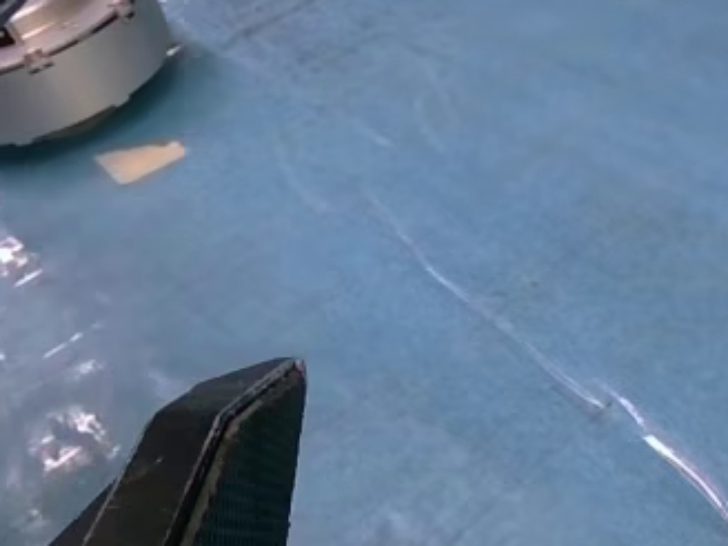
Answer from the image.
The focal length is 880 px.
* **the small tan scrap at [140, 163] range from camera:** 0.307m.
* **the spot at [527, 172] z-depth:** 0.250m.
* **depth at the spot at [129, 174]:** 0.302m.
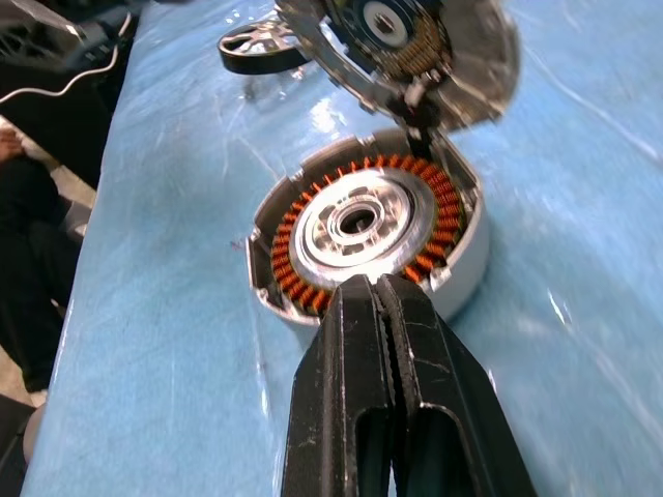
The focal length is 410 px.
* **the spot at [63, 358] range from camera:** 0.224m.
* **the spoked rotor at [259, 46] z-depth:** 0.323m.
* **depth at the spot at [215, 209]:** 0.247m.
